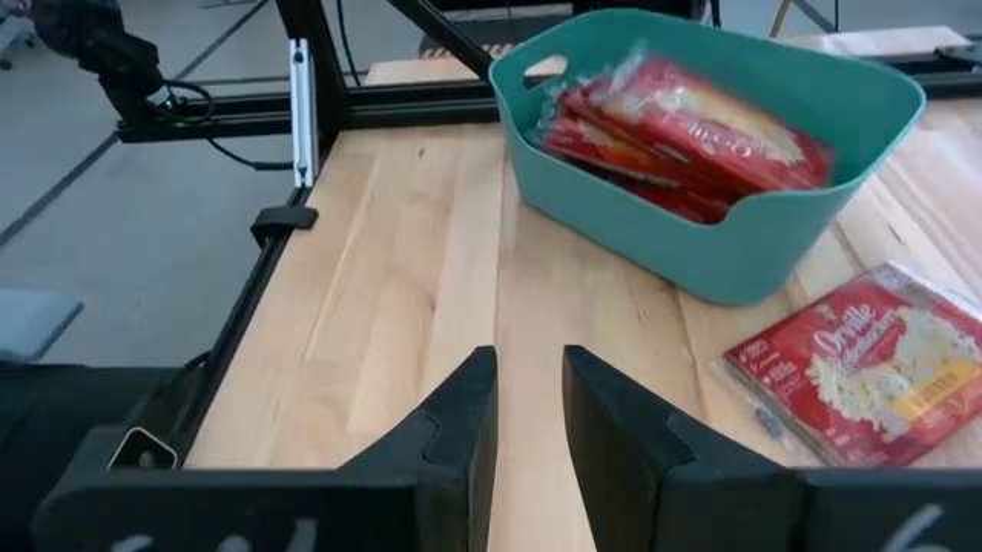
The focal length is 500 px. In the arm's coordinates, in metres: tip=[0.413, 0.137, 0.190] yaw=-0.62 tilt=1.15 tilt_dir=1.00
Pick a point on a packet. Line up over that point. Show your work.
Packet: at (861, 368)
Spot straight below the gripper: below the image
Offset right in the image ≈ 0.203 m
Offset up in the image ≈ 0.114 m
Image right, in the arm's axes = (cos(yaw), sin(yaw)) = (cos(-0.62), sin(-0.62)) = (0.814, -0.581)
Image up, in the arm's axes = (-sin(yaw), cos(yaw)) = (0.581, 0.814)
Move = offset right · image right + offset up · image up = 0.203 · (0.814, -0.581) + 0.114 · (0.581, 0.814) = (0.231, -0.025) m
New position = tip + move = (0.413, 0.137) + (0.231, -0.025) = (0.644, 0.112) m
Length of the move = √(0.231² + (-0.025)²) = 0.232 m
Lined up to begin with (within 0.02 m)? 0.232 ≥ 0.02, so no
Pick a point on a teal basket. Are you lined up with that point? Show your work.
Teal basket: at (844, 98)
Spot straight below the gripper: below the image
Offset right in the image ≈ 0.239 m
Offset up in the image ≈ 0.283 m
Image right, in the arm's axes = (cos(yaw), sin(yaw)) = (cos(-0.62), sin(-0.62)) = (0.814, -0.581)
Image up, in the arm's axes = (-sin(yaw), cos(yaw)) = (0.581, 0.814)
Move = offset right · image right + offset up · image up = 0.239 · (0.814, -0.581) + 0.283 · (0.581, 0.814) = (0.359, 0.092) m
New position = tip + move = (0.413, 0.137) + (0.359, 0.092) = (0.772, 0.229) m
Length of the move = √(0.359² + 0.092²) = 0.371 m
Lined up (within 0.02 m)? 0.371 ≥ 0.02, so no
